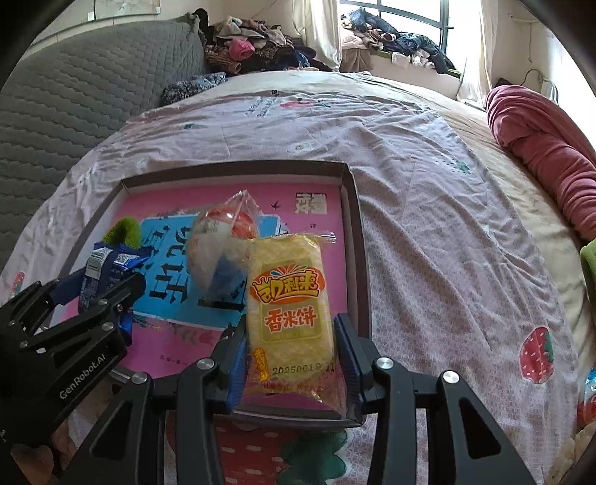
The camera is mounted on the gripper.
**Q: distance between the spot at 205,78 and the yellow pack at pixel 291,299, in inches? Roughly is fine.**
50 inches

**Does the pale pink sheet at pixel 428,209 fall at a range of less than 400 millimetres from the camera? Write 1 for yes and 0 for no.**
1

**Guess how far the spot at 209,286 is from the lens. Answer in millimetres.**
137 millimetres

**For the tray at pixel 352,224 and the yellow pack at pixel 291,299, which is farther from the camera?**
the tray

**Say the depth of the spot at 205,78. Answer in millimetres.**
814 millimetres

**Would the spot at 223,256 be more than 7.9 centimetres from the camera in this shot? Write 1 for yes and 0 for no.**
1

